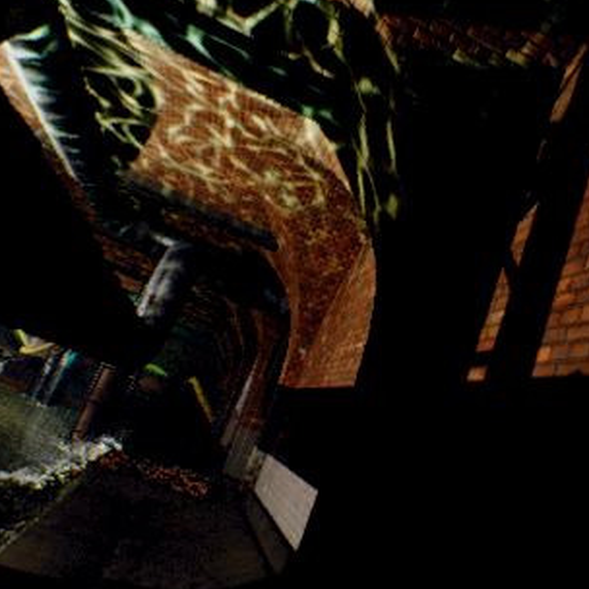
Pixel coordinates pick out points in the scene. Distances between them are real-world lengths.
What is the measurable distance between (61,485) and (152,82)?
1675 centimetres

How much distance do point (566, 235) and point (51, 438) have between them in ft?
118

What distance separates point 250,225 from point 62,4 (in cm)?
438

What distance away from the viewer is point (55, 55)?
6.45 meters

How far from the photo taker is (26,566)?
5.28m

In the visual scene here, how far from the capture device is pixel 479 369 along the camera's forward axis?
3.48 m

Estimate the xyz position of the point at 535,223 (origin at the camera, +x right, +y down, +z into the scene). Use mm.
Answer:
(1442, -425, 3516)

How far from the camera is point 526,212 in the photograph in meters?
3.73

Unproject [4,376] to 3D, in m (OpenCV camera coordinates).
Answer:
(-14.90, 4.26, 35.24)

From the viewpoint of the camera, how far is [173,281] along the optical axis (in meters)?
10.3

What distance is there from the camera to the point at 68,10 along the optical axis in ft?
20.8

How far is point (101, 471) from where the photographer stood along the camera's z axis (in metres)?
9.41

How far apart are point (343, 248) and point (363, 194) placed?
11.0 feet

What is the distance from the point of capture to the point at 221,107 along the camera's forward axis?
7258 mm

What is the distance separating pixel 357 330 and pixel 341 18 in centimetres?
354

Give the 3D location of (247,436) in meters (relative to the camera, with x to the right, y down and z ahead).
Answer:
(-0.94, 3.07, 13.80)

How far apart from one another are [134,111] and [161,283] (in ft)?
9.58

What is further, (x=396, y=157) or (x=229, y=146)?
(x=229, y=146)

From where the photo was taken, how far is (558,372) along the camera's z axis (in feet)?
8.68
